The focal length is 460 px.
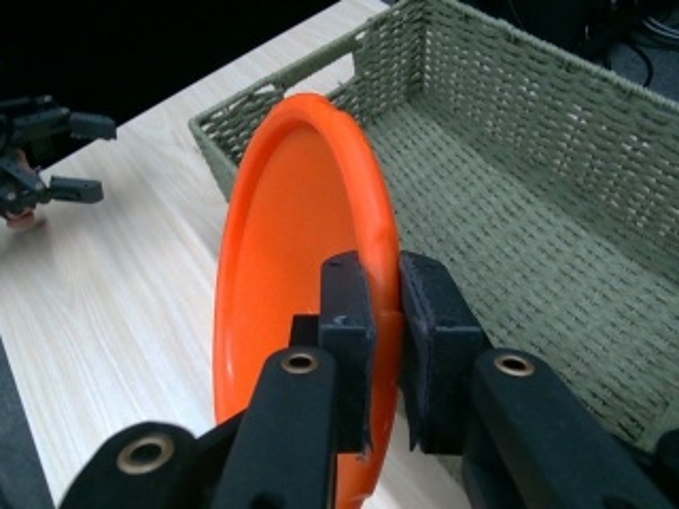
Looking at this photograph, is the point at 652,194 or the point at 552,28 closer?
the point at 652,194

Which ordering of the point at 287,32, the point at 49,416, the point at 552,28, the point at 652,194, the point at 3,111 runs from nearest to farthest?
1. the point at 652,194
2. the point at 49,416
3. the point at 3,111
4. the point at 287,32
5. the point at 552,28

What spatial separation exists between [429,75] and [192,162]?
0.930ft

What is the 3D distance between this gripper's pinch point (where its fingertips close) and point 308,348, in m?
0.042

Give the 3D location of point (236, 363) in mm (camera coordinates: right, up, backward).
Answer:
(-57, -61, -255)

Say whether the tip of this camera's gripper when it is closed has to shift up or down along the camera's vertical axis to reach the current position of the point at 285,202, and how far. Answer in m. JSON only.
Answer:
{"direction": "up", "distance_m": 0.031}

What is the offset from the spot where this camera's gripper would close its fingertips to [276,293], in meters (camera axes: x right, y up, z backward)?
(-0.038, -0.013, -0.119)

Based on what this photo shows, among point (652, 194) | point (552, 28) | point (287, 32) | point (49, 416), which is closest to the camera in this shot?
point (652, 194)

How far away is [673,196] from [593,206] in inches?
2.70

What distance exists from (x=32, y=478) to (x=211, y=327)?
0.847ft

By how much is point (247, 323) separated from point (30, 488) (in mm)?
383

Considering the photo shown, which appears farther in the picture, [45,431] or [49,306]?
[49,306]

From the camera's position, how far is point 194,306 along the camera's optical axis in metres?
0.423

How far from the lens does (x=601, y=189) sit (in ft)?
1.303

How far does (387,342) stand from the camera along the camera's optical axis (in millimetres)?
92

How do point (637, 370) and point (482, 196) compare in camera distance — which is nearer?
point (637, 370)

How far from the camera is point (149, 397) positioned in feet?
1.251

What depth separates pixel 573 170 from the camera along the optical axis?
409 millimetres

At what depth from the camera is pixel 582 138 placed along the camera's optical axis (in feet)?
1.258

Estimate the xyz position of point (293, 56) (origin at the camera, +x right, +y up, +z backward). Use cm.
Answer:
(-6.1, 26.5, -61.2)

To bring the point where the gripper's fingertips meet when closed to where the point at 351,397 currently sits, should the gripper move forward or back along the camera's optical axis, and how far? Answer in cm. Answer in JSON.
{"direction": "back", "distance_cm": 3.6}

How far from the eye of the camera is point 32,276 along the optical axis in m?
0.476

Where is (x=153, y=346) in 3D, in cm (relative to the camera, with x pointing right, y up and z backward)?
(-16.5, -8.2, -40.7)

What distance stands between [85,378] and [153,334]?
2.68 inches

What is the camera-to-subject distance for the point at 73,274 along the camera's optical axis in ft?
1.536

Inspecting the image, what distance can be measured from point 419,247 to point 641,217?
18.3cm

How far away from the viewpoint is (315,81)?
1.881ft
